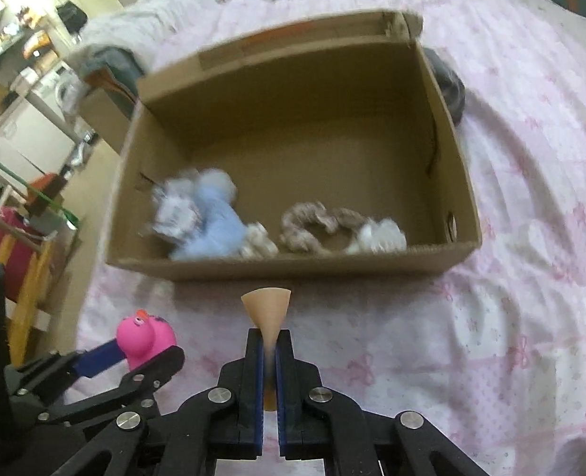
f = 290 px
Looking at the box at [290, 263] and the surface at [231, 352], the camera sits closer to the box at [290, 263].
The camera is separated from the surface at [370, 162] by 0.284 metres.
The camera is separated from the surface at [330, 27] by 0.335 metres.
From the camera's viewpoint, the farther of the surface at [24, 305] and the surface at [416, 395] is the surface at [24, 305].
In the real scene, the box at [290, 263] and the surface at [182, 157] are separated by 0.235 metres, point to point.
